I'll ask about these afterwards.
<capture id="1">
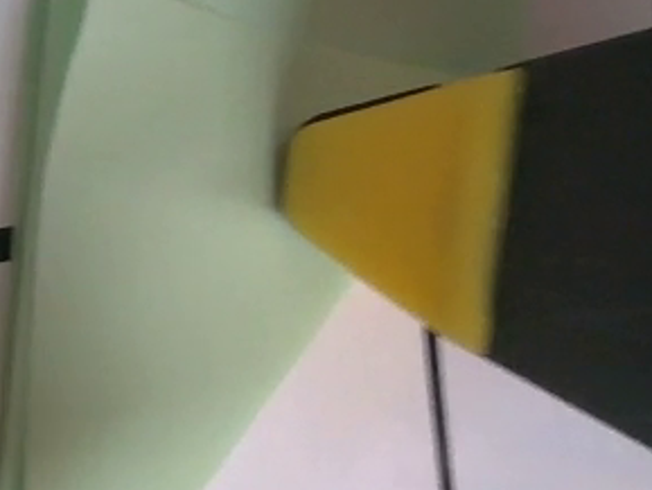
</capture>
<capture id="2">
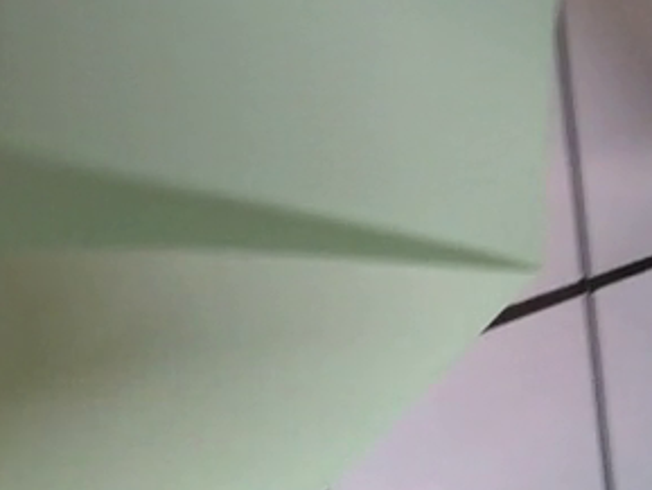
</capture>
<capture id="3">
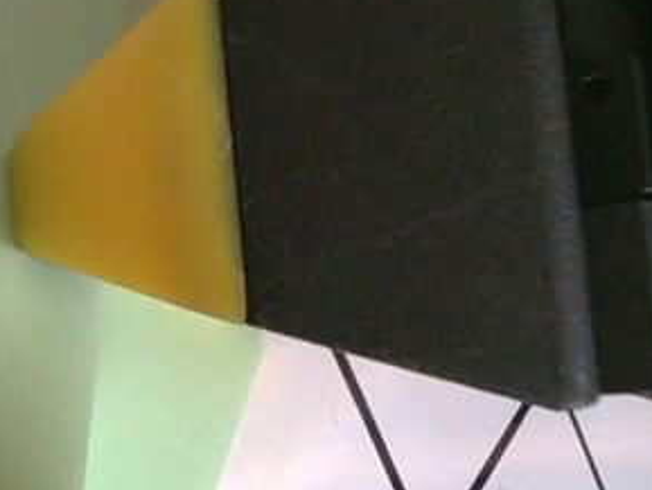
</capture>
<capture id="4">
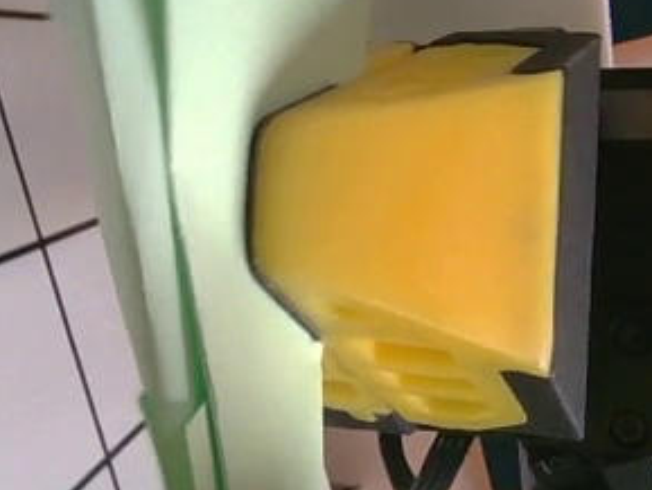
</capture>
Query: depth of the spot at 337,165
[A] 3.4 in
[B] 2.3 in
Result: [A]
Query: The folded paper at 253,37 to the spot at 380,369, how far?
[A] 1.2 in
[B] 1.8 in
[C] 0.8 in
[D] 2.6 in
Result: [B]
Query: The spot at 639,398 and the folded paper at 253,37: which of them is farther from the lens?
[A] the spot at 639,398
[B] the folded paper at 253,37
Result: [A]
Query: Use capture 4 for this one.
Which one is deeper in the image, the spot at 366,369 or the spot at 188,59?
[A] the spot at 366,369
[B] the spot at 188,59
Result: [A]
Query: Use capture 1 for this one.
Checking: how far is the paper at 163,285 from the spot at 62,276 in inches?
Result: 0.6 in
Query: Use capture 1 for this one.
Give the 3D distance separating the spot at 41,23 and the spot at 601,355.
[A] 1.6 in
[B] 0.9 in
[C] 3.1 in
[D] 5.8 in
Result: [C]
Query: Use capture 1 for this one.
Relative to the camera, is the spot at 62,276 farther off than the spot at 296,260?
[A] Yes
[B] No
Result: [B]
